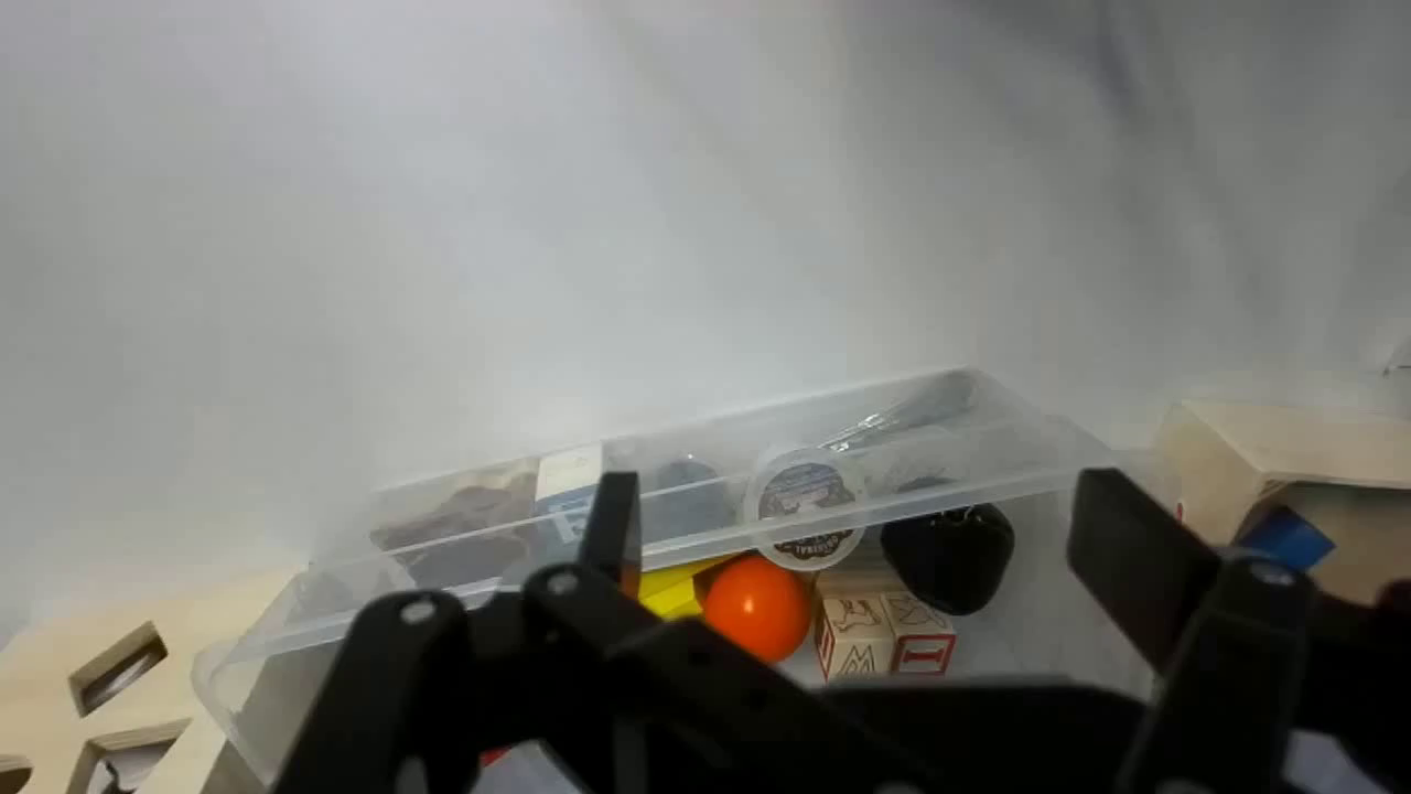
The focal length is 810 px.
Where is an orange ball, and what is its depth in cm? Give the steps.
Location: (756, 610)
Edge pixels: (716, 578), (806, 634)
Apparent size = √((806 - 716)² + (634 - 578)²) = 106 px
Real size ≈ 5.0 cm
Depth = focal length × real size / apparent size = 810 × 5.0 / 106 = 38.2 cm
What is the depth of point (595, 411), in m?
0.36
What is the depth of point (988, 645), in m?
0.46
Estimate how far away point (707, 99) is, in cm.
29.6
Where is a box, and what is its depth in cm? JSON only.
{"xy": [1323, 435], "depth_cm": 36.9}
